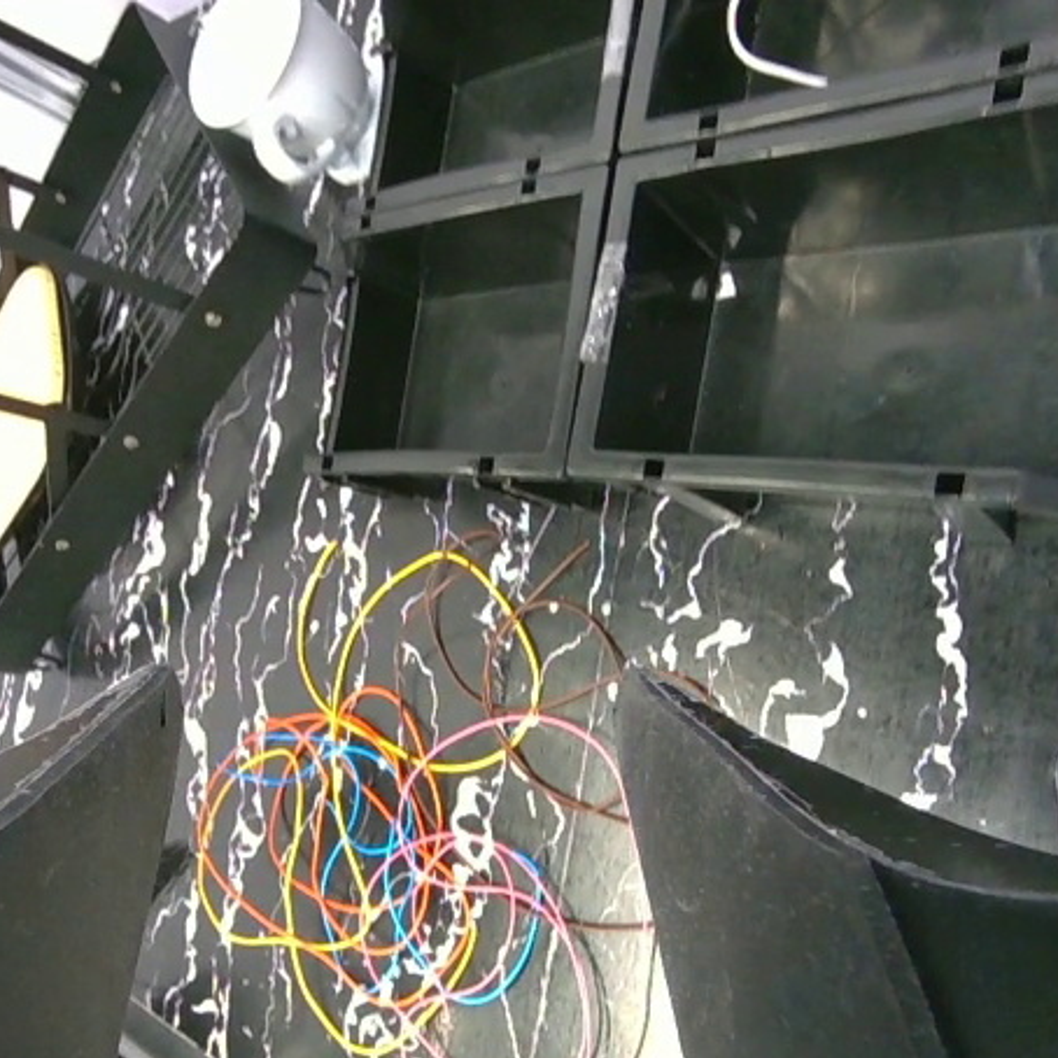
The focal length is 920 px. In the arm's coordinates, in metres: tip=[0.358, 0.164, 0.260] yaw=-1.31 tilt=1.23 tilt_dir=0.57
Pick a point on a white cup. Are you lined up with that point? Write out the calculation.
White cup: at (283, 80)
Going straight down, the gripper lands at: (840, 743)
Error right in the image ≈ -0.196 m
Error up in the image ≈ 0.331 m
Image right, in the arm's axes = (cos(yaw), sin(yaw)) = (cos(-1.31), sin(-1.31)) = (0.258, -0.966)
Image up, in the arm's axes = (-sin(yaw), cos(yaw)) = (0.966, 0.258)
Move = error right × image right + error up × image up = -0.196 × (0.258, -0.966) + 0.331 × (0.966, 0.258) = (0.269, 0.275) m
Target = tip + move = (0.358, 0.164) + (0.269, 0.275) = (0.627, 0.439) m
Length of the move = √(0.269² + 0.275²) = 0.385 m
Lined up (within 0.02 m)? 0.385 ≥ 0.02, so no
